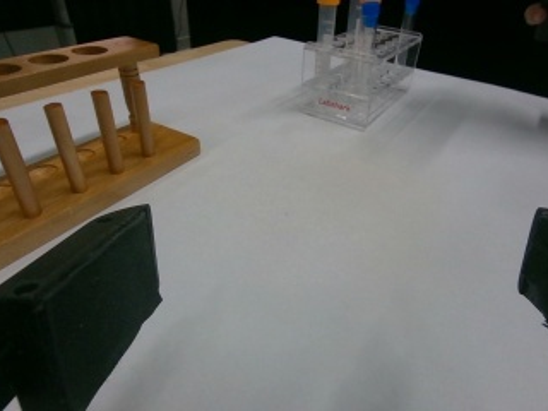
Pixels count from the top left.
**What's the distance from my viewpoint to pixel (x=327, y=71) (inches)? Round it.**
That's 15 in.

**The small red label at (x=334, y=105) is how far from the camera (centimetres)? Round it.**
39 cm, roughly.

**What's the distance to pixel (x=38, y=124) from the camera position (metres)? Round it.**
Roughly 0.37 m.

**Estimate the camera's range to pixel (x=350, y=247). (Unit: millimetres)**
239 mm.

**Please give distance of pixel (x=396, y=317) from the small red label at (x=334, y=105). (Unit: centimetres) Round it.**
Best guess: 26 cm.

